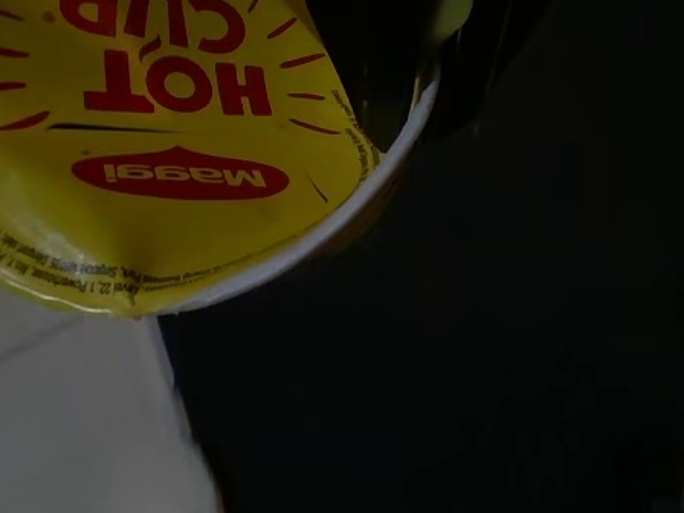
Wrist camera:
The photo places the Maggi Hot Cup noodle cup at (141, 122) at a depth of eleven centimetres.
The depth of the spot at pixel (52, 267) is nine centimetres.
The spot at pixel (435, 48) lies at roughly seven centimetres from the camera.
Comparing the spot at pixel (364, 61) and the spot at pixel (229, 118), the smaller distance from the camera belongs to the spot at pixel (364, 61).
